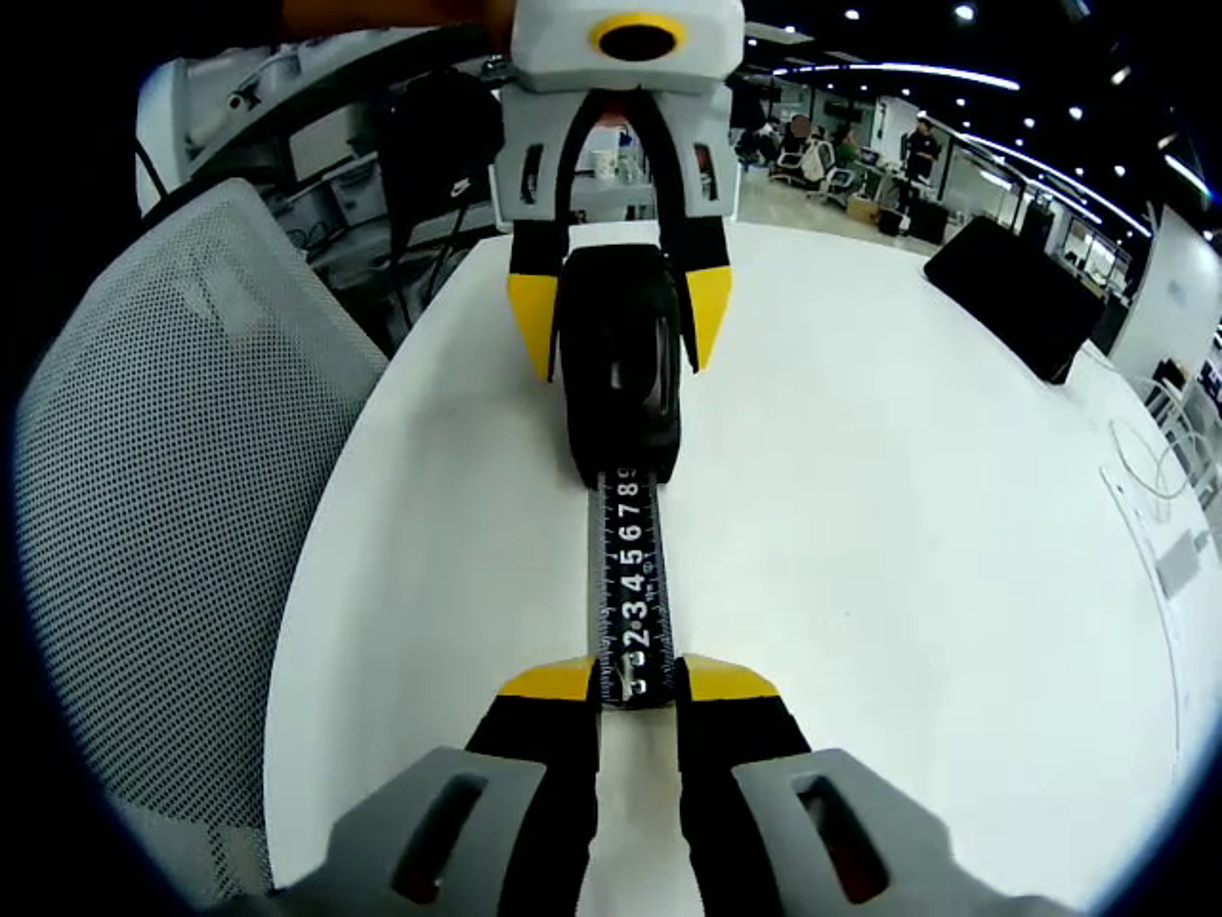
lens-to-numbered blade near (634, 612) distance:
127 millimetres
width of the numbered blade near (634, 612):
22 millimetres
